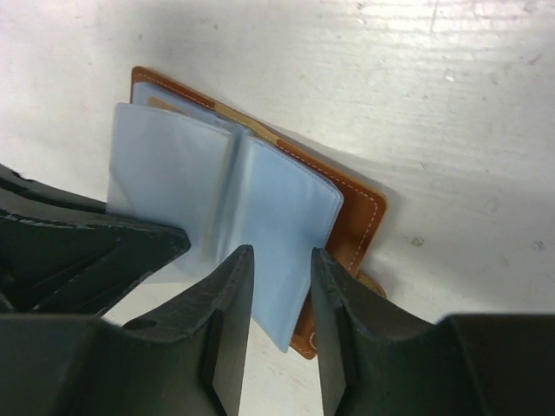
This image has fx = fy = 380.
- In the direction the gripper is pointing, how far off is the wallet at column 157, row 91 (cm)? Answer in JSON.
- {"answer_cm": 10.0}
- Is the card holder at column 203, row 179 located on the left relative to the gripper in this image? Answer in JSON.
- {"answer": true}
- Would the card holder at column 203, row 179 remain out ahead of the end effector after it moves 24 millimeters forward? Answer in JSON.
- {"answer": true}
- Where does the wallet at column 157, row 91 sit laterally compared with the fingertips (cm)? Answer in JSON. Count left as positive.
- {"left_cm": 6.9}
